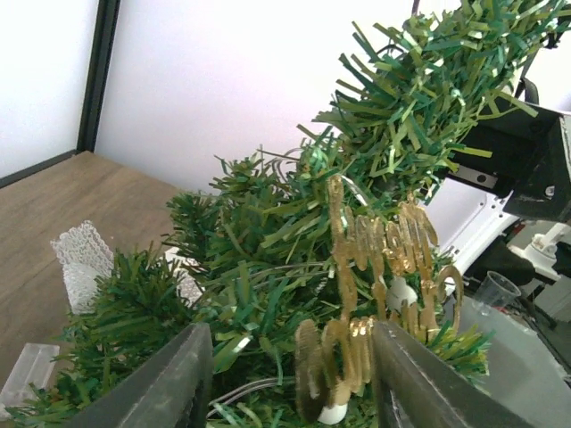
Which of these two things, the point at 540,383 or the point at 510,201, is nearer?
the point at 510,201

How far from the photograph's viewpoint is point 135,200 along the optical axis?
0.716 metres

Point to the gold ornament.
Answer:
[375, 294]

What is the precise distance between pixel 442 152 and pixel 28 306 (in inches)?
19.68

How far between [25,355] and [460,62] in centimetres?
47.6

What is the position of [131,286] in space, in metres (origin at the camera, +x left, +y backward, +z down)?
(0.067, -0.148, 0.030)

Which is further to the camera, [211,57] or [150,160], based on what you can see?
[150,160]

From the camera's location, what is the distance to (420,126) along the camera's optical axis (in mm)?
131

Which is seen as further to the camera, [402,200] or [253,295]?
[402,200]

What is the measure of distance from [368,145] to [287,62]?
27.66 inches

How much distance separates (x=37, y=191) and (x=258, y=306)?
26.37 inches

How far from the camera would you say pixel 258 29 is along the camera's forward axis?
738 millimetres

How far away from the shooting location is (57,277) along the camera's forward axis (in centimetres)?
48.1

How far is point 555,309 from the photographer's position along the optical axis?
2933 millimetres

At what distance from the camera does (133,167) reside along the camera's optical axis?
89.1cm

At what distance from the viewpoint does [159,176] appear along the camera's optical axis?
0.895 m

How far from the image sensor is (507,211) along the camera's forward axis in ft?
0.767

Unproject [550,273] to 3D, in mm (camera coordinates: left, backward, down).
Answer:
(-1034, -1370, 223)

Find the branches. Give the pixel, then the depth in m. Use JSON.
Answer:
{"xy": [268, 267], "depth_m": 0.128}
